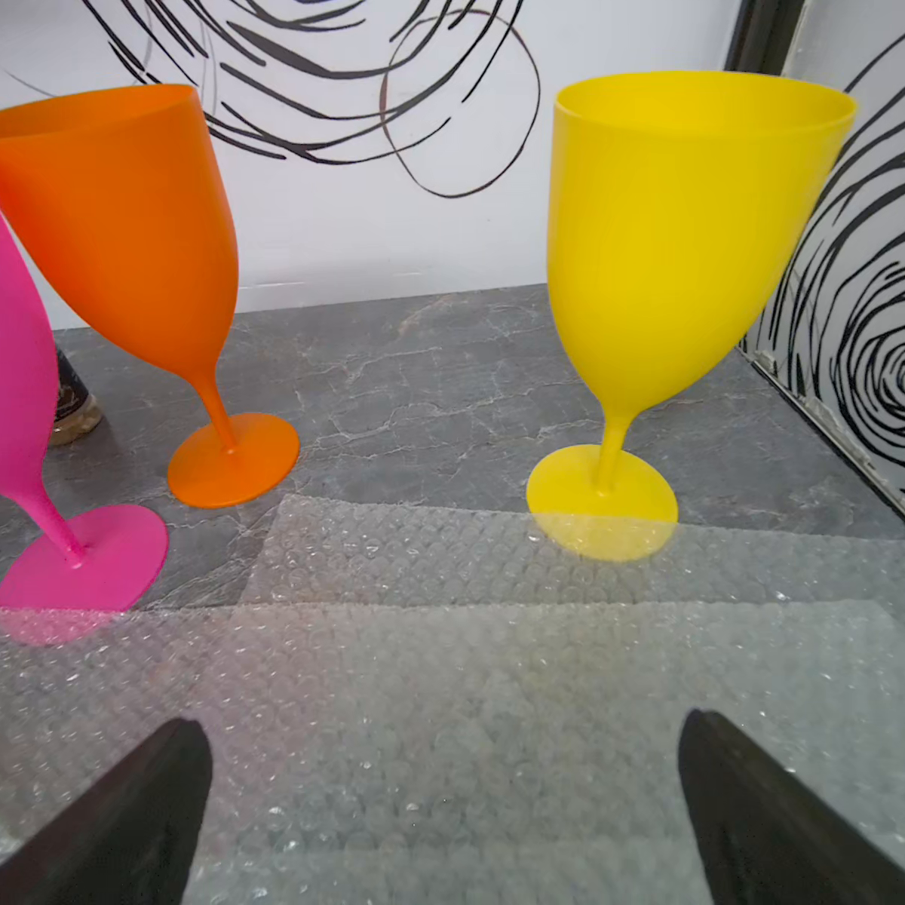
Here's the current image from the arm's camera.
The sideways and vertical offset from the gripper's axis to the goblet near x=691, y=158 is 6 centimetres right and 9 centimetres up.
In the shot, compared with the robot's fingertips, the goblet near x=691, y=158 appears higher.
